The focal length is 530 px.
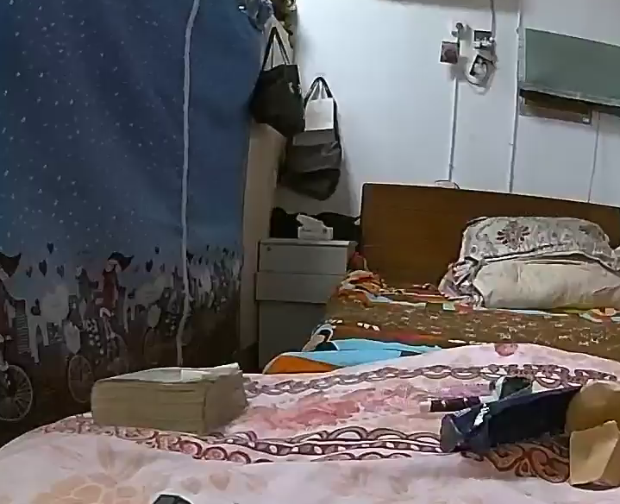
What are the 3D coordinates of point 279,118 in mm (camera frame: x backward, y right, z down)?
(-2201, -141, -563)

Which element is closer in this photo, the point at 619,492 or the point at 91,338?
the point at 619,492

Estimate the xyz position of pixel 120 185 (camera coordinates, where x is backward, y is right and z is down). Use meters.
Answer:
(-1.084, -0.408, -0.151)

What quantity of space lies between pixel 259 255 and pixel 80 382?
1.55 meters

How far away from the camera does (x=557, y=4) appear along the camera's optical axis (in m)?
2.65

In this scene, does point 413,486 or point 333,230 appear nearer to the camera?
point 413,486

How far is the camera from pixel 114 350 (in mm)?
1048

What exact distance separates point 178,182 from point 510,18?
7.458ft

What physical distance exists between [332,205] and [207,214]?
132.9 cm

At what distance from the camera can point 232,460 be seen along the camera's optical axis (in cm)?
27.2

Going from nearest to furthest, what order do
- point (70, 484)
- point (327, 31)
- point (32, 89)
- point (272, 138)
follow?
point (70, 484)
point (32, 89)
point (272, 138)
point (327, 31)

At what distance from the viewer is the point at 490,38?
2713 millimetres

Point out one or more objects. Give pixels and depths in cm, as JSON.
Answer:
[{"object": "dark blue packet", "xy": [506, 420], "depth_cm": 25.7}]

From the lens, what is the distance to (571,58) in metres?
2.56

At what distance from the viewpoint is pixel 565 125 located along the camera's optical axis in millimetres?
2647

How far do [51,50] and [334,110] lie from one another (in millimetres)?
2153

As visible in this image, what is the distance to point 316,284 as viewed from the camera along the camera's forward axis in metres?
2.38

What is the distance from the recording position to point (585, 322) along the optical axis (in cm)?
172.3
